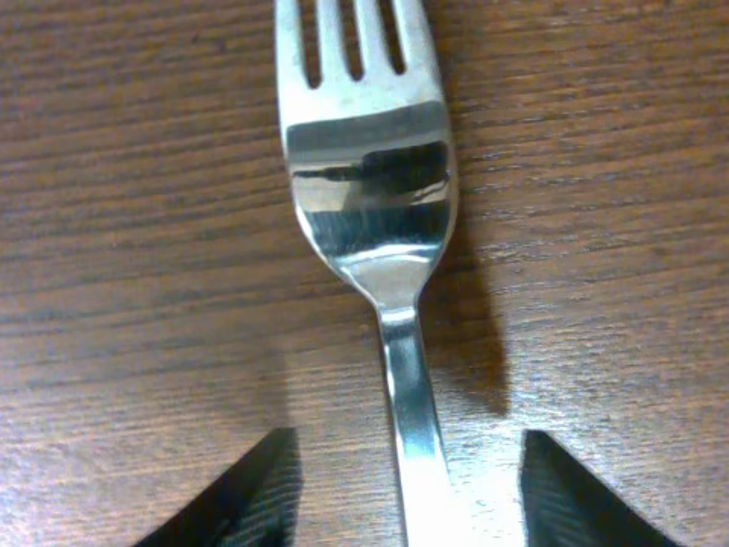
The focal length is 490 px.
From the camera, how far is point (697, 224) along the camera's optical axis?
0.307 feet

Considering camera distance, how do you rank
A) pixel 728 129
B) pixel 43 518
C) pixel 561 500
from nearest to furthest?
pixel 561 500
pixel 728 129
pixel 43 518

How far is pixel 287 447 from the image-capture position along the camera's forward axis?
0.09 metres

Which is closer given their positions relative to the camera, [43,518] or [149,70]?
[149,70]

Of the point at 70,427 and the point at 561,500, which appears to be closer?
the point at 561,500

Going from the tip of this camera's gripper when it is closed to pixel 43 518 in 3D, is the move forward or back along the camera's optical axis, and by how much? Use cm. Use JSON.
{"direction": "forward", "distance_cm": 1.8}

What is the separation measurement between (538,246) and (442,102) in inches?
1.44

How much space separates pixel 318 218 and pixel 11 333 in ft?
0.23

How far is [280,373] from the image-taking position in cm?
10.3

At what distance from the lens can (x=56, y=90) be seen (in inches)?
3.66

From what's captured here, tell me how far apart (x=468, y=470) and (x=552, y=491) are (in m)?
0.04

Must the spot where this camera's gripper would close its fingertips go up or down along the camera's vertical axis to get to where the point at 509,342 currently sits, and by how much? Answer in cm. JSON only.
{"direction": "up", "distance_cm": 2.0}

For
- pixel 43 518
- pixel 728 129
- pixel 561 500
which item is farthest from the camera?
pixel 43 518

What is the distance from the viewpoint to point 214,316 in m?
0.10

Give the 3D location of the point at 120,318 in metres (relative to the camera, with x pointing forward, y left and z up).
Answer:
(0.102, 0.048, -0.009)

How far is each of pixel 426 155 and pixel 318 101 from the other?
0.02 m

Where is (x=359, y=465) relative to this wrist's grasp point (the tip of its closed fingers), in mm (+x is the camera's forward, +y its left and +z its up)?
(13, 9, -7)

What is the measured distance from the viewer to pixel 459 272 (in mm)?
97

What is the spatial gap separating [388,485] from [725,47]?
4.37 inches

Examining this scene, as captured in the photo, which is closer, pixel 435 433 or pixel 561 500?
pixel 561 500

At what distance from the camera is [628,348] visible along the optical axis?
10.0 cm

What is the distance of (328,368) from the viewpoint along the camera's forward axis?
0.10 meters

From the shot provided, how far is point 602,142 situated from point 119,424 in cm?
11.3

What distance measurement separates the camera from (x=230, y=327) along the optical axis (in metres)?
0.10

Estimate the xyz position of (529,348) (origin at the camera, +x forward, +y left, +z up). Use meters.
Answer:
(0.100, -0.034, -0.016)

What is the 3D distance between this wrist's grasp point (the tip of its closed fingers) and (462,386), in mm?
19

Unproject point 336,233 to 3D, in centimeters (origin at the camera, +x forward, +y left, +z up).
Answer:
(7.8, 0.4, 0.6)
